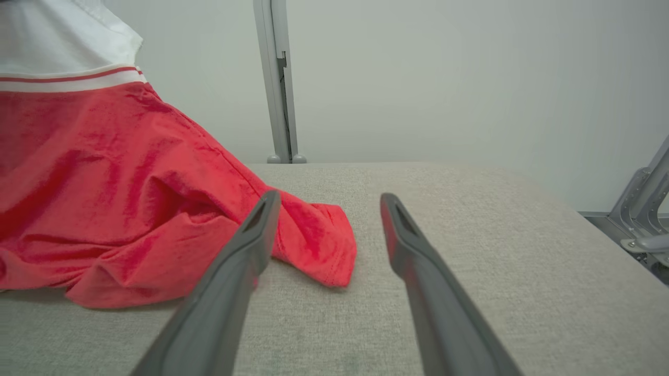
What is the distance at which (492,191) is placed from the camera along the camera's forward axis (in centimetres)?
33.3

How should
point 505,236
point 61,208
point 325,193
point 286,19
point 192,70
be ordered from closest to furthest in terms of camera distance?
point 61,208
point 505,236
point 325,193
point 286,19
point 192,70

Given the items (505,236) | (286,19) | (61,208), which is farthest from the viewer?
(286,19)

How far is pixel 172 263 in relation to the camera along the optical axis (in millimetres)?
178

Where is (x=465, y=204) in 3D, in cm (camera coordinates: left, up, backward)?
(-15.9, -2.4, -30.5)

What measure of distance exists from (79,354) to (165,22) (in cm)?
63.3

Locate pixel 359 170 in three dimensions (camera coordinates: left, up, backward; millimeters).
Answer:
(-39, 22, -387)

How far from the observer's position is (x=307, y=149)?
69.2 cm

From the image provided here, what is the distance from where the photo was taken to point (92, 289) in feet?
0.58

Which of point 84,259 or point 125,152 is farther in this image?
point 125,152

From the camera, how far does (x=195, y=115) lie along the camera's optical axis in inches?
25.47

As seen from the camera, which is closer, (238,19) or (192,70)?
(238,19)

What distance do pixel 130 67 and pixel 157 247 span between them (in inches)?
7.02

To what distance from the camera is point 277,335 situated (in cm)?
17.5

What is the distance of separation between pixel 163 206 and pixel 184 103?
0.52 meters

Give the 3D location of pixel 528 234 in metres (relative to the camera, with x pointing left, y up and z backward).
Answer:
(-0.204, -0.052, -0.261)

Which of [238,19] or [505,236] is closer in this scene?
[505,236]

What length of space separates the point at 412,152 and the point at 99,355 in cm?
67.3

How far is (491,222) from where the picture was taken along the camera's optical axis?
0.28m

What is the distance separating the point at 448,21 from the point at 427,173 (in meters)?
0.37

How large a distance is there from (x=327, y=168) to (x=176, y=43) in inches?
19.04

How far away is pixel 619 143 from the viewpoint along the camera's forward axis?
2.131 ft

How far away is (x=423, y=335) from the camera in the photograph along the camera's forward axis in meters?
0.07
